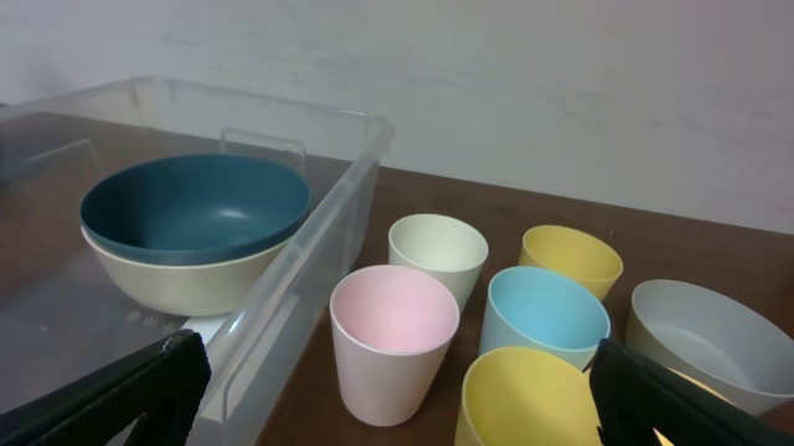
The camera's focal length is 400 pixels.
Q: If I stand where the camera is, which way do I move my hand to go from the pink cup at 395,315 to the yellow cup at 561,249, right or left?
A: Right
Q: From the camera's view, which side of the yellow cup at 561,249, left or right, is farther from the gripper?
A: Right
